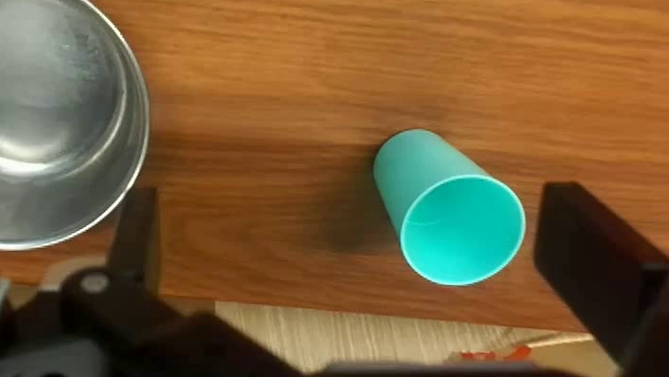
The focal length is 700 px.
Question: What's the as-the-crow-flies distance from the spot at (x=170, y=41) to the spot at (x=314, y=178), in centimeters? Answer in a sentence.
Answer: distance from the spot at (x=170, y=41) to the spot at (x=314, y=178) is roughly 10.3 centimetres

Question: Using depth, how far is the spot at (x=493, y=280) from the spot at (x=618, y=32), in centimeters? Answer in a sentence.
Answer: The 3D distance between the spot at (x=493, y=280) and the spot at (x=618, y=32) comes to 14.5 centimetres.

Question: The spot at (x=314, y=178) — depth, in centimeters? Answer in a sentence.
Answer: The distance from the camera to the spot at (x=314, y=178) is 36.3 centimetres.

